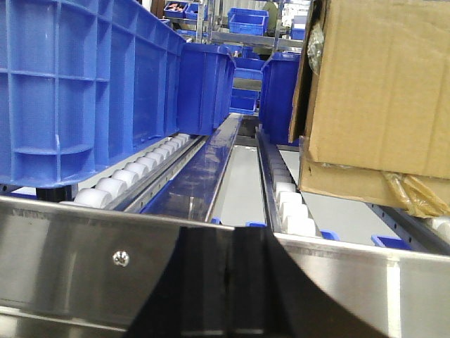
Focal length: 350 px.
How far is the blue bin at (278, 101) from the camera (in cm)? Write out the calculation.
Real size ≈ 17.2 cm
Endpoints: (278, 143), (279, 52)
Size in the image = sqrt((279 - 278)^2 + (143 - 52)^2) = 91 px
Distance = focal length * real size / size in the image = 350 * 17.2 / 91 = 66.2 cm
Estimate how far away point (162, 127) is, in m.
0.530
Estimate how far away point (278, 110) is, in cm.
66.8
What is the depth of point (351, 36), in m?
0.319
